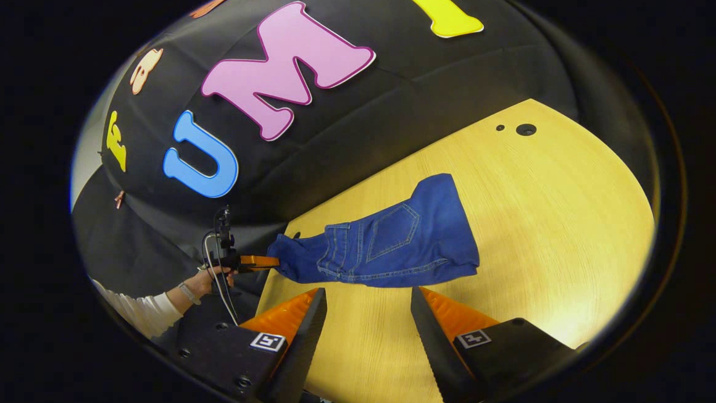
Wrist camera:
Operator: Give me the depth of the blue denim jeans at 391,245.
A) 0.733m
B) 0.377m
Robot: B
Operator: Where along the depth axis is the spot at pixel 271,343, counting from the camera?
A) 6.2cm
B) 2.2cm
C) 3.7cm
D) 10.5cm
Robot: A
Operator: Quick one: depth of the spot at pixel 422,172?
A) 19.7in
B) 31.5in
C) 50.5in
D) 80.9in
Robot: A
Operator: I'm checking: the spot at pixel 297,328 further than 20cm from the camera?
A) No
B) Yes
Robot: A
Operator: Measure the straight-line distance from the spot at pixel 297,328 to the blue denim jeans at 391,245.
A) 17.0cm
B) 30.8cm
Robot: B
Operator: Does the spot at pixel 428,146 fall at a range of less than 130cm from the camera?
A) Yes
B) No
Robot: A
